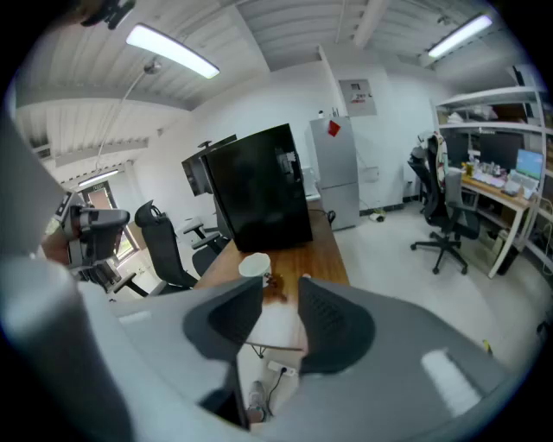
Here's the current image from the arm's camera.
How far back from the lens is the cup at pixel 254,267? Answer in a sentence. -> Its depth is about 43 cm.
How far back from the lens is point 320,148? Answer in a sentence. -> Its depth is about 136 cm.
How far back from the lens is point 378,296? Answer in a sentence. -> Its depth is about 6 cm.
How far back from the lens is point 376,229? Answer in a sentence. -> Its depth is about 159 cm.
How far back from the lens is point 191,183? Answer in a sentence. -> Its depth is about 208 cm.
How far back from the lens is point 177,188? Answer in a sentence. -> Its depth is about 261 cm.
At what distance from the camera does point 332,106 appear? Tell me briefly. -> About 152 cm from the camera.
